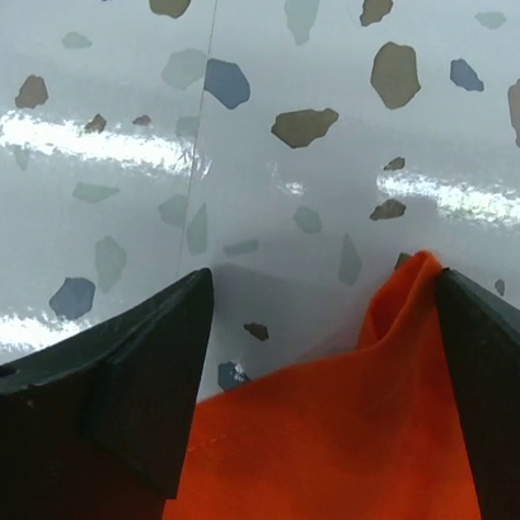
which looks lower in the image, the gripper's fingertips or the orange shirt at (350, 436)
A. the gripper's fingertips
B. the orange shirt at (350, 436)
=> B.
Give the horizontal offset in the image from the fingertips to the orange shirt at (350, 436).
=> Right: 0.008 m.
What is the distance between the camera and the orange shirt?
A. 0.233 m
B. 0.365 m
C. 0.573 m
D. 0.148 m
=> D.
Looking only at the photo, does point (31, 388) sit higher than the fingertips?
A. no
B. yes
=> A.
